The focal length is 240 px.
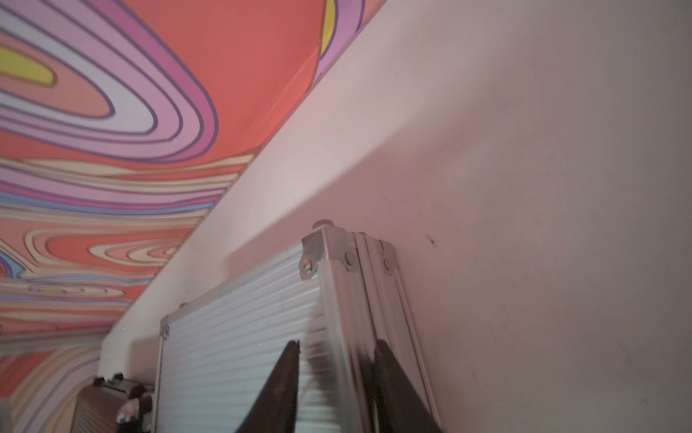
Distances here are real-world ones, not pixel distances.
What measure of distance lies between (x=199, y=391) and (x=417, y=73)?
24.8cm

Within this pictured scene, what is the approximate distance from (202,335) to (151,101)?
0.234 meters

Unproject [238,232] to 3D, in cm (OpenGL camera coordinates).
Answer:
(-11.6, -1.8, -28.6)

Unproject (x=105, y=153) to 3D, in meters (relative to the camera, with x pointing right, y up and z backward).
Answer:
(-0.277, 0.070, -0.291)

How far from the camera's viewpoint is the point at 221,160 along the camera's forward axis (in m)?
0.337

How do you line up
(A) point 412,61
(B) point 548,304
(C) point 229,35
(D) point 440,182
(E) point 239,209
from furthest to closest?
1. (E) point 239,209
2. (C) point 229,35
3. (A) point 412,61
4. (D) point 440,182
5. (B) point 548,304

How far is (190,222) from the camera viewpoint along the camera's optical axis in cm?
42.1

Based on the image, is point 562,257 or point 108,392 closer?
point 562,257

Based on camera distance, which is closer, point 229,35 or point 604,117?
point 604,117

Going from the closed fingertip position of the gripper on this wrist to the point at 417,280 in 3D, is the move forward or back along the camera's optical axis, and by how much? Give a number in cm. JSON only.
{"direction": "forward", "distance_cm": 4.4}

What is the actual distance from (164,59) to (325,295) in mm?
266

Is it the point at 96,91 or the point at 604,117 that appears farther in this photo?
the point at 96,91

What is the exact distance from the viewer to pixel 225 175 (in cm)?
35.7

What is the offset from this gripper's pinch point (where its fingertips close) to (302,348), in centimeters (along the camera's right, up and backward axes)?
(-1.5, -0.3, -1.1)

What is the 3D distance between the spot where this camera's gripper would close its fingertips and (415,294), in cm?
6.3

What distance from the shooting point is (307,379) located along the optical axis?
0.099 metres

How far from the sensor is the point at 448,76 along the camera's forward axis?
0.504 ft

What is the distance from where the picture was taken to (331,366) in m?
0.093

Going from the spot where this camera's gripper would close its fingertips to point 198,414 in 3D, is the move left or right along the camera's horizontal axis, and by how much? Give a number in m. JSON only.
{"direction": "left", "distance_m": 0.086}

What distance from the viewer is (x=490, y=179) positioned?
0.126m

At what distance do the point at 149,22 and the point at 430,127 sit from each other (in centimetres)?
24.9

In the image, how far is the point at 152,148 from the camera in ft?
0.984

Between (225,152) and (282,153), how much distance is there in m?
0.114

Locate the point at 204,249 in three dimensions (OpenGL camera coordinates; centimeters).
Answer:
(-18.6, -4.3, -34.3)

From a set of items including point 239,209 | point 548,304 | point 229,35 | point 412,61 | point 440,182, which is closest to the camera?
point 548,304

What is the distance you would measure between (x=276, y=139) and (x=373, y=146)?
13.7cm

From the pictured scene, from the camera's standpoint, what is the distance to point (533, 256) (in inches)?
4.25
